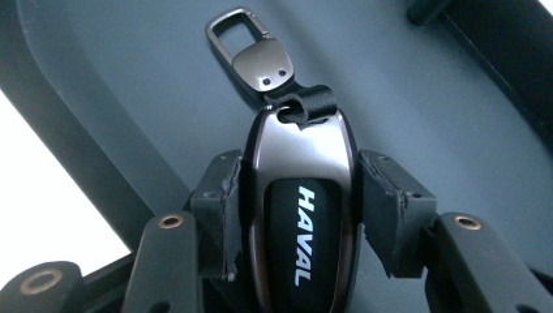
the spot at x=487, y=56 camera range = 12.1 cm.
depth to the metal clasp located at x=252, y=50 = 11.7 cm.
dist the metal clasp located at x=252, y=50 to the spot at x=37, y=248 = 11.8 cm.
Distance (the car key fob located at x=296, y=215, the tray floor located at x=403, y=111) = 7.0 cm.
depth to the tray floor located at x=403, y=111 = 12.1 cm.
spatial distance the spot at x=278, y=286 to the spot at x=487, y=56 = 12.7 cm.
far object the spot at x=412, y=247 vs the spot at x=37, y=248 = The spot at x=37, y=248.
